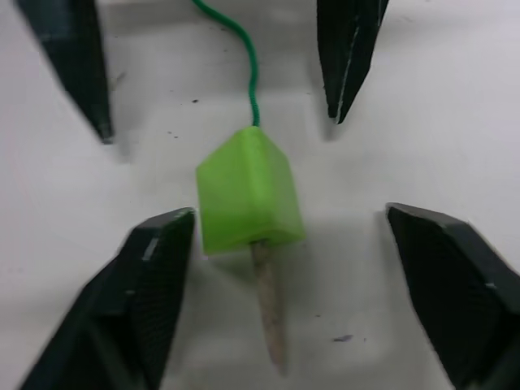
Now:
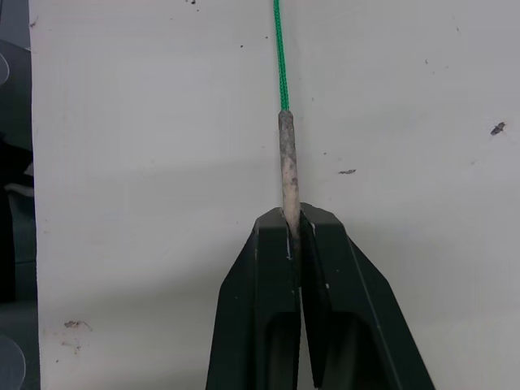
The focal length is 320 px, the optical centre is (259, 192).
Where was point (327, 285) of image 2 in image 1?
on the gripper
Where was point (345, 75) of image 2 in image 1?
[346, 160]
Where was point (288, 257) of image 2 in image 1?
on the gripper
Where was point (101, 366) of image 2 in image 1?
out of view
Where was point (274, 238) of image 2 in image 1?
on the gripper
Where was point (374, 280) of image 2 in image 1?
on the gripper
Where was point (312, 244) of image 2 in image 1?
on the gripper
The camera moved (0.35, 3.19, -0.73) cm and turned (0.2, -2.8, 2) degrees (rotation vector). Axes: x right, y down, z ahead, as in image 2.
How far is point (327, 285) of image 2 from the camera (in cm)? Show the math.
In image 1: it moves with the camera, so can't triangulate
Depth by eye ≈ 6.3 cm
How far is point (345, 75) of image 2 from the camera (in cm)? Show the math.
In image 1: (346, 160)
Lens distortion: small
Corrected for the turn = (346, 160) rotated by (-0.2, 2.8, -2) degrees = (362, 157)
Disparity in y = 157 - 75 = 82 px
Pixels from centre = 157 - 192 = -35 px
Depth = (focal length · move down - pixels from centre · move ahead) / disparity = (320 · 3.19 - (-35) · (-0.73)) / 82 = (1020.8 - 25.55) / 82 = 995.25 / 82 = 12.1 cm
